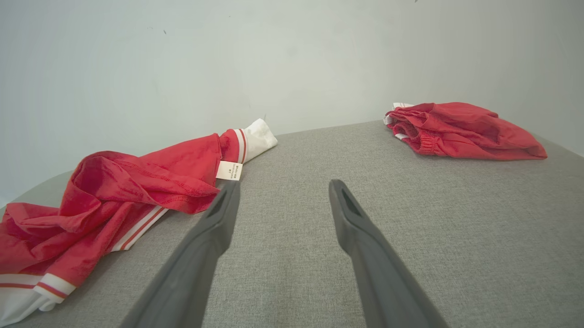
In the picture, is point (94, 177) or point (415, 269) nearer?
point (415, 269)

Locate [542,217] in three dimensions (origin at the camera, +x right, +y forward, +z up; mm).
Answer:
(227, 192, -33)

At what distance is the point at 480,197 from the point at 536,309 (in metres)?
0.114

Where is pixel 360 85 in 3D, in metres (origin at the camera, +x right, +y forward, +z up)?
(0.168, 0.556, 0.242)

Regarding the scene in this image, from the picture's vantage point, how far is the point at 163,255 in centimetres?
22.5

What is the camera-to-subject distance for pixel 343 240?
88mm

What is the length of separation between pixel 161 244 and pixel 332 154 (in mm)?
251

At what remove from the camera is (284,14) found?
48.9 cm

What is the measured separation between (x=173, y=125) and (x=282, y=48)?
372 mm

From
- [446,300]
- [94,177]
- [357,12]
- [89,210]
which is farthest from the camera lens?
[357,12]

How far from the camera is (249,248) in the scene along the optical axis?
0.215 metres

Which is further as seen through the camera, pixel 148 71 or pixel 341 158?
pixel 148 71

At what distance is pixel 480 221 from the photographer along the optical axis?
19.9 centimetres

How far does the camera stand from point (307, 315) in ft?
0.534

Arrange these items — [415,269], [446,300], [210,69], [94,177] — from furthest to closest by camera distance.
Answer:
[210,69]
[94,177]
[415,269]
[446,300]

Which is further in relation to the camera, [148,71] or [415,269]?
[148,71]

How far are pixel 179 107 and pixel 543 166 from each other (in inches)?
28.74

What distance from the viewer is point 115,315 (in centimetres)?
18.6

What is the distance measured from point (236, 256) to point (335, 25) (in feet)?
1.747

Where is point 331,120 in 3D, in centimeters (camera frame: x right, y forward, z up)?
(10.4, 60.5, 16.7)

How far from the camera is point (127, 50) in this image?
540 millimetres

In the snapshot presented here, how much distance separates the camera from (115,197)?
9.57 inches

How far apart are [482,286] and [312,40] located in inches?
21.56
